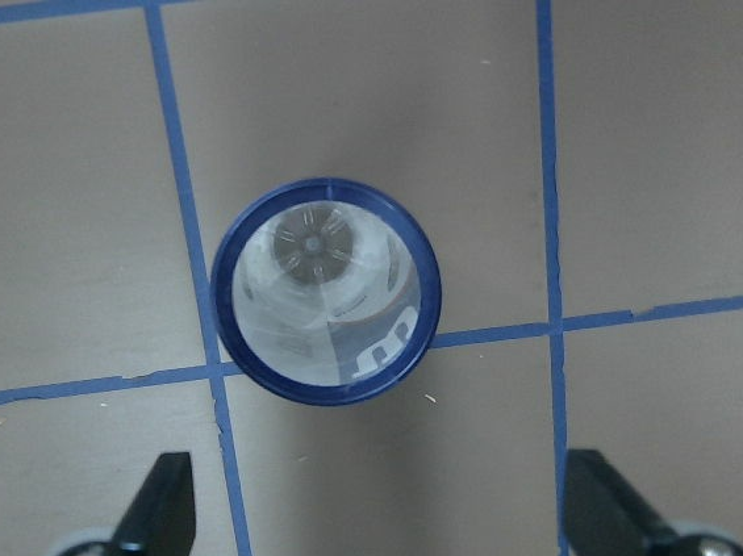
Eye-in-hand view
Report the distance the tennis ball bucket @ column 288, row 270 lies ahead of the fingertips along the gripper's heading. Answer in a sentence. The gripper's remaining advance to be level with the tennis ball bucket @ column 288, row 270 is 24.2 cm.
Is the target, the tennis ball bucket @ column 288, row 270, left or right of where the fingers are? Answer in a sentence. To grasp the tennis ball bucket @ column 288, row 270, the jaws have to slide left.
